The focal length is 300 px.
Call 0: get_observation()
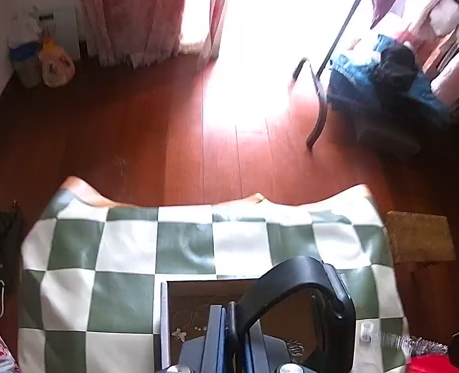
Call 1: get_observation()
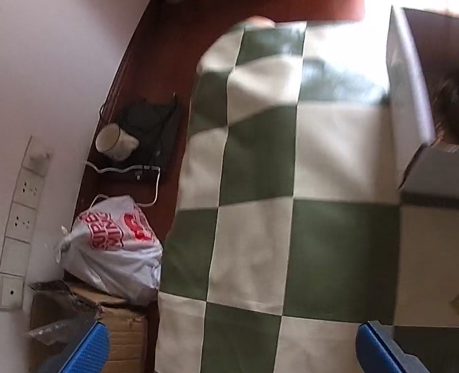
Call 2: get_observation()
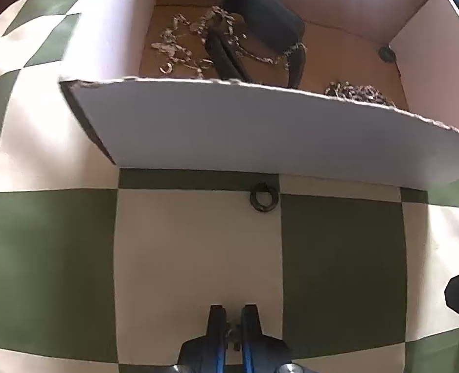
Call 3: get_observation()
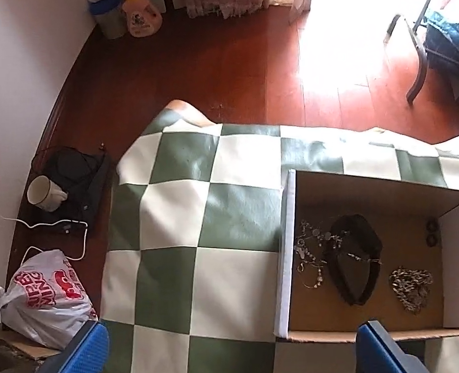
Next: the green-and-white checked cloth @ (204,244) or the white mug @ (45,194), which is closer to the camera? The green-and-white checked cloth.
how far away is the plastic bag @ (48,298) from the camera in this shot Approximately 22.4 inches.
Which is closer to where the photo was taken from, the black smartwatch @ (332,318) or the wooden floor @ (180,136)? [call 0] The black smartwatch.
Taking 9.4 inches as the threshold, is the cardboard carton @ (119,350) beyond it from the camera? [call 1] Yes.
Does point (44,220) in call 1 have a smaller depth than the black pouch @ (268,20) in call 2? No.
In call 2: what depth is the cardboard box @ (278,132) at Approximately 3.8 inches.
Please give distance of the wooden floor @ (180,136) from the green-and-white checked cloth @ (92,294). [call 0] Approximately 31.1 inches.
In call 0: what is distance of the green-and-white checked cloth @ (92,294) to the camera Approximately 12.0 inches.
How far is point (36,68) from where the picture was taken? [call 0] Approximately 40.1 inches.
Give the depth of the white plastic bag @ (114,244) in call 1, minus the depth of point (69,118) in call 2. 19.1 inches.
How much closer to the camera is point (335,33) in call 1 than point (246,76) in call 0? 38.5 inches.
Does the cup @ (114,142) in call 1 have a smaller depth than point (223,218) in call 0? No.
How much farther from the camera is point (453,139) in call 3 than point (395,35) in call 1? 10.6 inches.
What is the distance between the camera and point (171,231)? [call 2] Approximately 5.1 inches.
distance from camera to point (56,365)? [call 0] Approximately 10.2 inches.
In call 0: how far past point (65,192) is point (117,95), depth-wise Approximately 26.2 inches.
